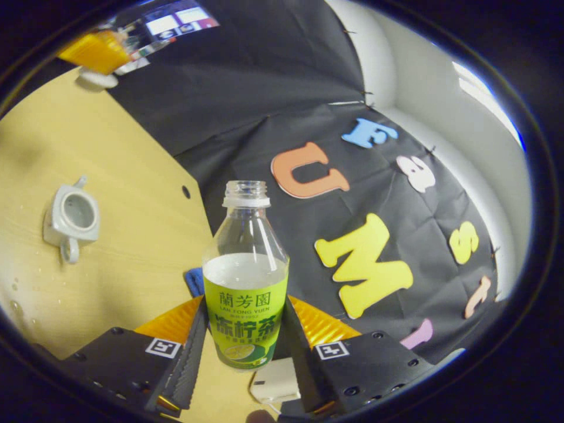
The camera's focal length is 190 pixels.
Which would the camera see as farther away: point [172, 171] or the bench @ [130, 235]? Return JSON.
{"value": "point [172, 171]"}
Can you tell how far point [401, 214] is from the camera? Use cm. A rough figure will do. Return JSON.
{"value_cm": 71}
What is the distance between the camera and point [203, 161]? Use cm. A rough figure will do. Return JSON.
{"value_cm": 88}
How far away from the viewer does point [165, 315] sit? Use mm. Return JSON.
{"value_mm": 83}
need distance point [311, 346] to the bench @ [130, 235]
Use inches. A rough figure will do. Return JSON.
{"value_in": 14}
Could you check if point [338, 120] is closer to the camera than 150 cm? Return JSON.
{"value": true}
